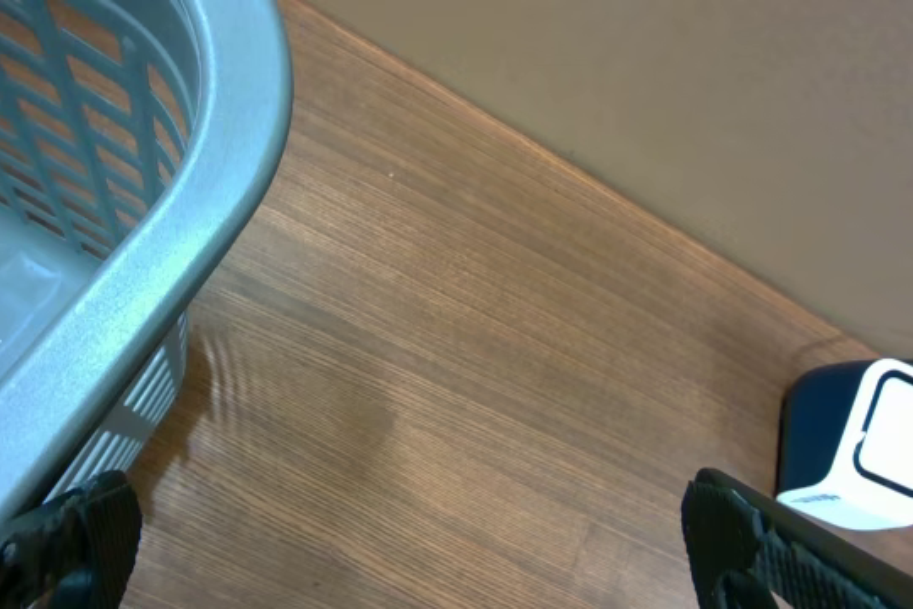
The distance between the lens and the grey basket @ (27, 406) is 9 cm.
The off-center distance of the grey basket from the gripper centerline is 6 cm to the left.
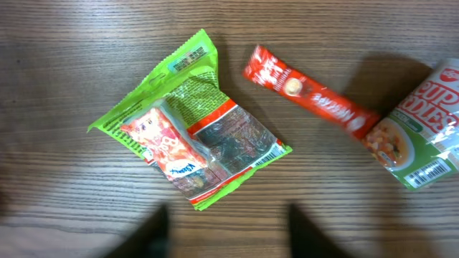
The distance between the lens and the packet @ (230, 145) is 25 cm.
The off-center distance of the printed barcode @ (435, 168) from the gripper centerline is 18 cm to the right.
